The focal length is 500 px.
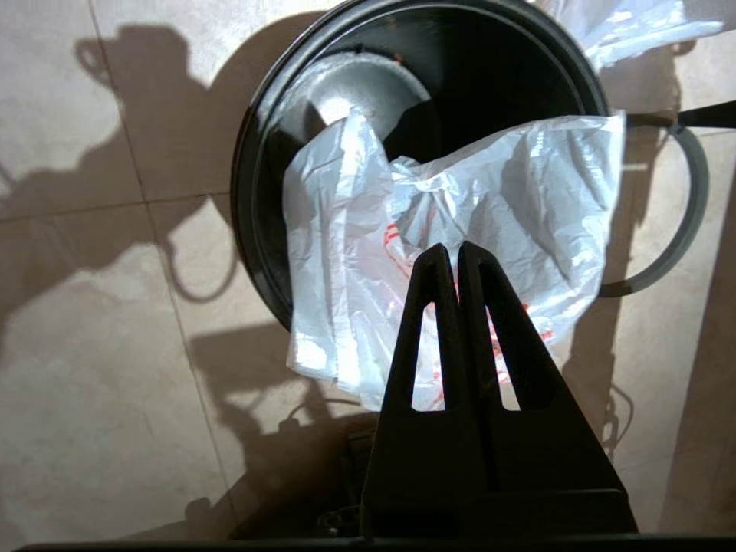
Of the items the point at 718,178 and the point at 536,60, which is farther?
the point at 718,178

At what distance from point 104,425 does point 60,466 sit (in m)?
0.078

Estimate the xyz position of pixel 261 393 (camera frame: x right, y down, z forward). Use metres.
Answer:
(-0.139, 0.155, 0.669)

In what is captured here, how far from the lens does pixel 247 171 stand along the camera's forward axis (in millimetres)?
288

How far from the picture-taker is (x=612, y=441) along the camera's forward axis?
2.781ft

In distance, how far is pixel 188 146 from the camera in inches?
21.12

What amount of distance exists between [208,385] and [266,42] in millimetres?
409

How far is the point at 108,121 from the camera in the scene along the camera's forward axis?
51.4cm

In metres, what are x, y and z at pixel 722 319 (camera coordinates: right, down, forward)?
(0.577, 0.070, 0.765)

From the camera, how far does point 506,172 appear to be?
1.249 ft

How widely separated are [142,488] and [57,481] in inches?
3.89

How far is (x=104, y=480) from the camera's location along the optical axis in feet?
2.192

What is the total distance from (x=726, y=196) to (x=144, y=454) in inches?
34.45

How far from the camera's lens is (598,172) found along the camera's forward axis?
32.1cm

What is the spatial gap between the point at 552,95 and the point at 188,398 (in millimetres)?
547

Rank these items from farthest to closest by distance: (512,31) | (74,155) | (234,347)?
(234,347) → (74,155) → (512,31)

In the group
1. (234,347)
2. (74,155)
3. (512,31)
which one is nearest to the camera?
(512,31)

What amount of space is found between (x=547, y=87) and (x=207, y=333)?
0.468m

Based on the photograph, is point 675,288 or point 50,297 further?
point 675,288

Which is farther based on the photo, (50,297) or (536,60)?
(50,297)

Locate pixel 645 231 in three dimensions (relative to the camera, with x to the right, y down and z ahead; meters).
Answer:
(0.392, -0.064, 0.676)

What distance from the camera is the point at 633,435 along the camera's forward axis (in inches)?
33.41

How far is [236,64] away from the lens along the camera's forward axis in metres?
0.516
